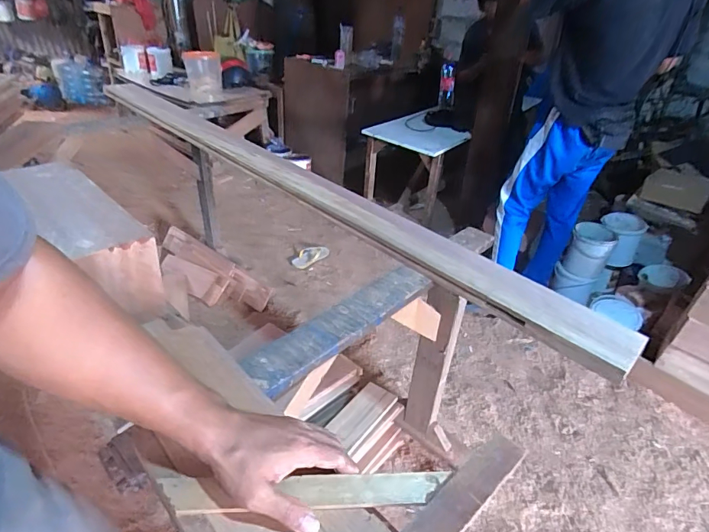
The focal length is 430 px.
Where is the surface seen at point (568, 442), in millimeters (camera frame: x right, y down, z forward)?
(716, 590, 1452)

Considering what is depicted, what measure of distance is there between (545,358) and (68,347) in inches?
68.13

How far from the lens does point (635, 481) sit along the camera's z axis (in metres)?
1.34

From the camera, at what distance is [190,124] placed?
4.958 feet

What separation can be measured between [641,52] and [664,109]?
3.507 feet

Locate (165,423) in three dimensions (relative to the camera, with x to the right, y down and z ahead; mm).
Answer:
(-169, 141, 388)

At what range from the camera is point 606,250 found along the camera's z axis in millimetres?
1729

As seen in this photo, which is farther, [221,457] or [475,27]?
[475,27]

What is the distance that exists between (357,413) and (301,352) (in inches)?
27.22

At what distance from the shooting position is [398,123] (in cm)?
230.3

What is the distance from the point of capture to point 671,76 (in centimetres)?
202.1

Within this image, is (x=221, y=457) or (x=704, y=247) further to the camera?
(x=704, y=247)

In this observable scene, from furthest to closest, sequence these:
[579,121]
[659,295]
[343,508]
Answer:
[659,295]
[579,121]
[343,508]

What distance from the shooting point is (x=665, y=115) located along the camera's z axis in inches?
81.11

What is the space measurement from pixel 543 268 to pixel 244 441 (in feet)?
5.94

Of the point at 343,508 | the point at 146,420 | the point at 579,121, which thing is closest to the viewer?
the point at 146,420

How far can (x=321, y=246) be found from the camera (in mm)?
2435

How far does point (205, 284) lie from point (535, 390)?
1431 millimetres

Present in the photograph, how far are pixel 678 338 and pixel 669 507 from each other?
508 mm

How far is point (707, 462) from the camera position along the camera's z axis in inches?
54.09

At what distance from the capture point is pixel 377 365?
1.73 metres

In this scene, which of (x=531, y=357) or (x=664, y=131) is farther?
(x=664, y=131)

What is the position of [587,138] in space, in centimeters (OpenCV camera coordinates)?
(78.1, -42.7, 145.6)
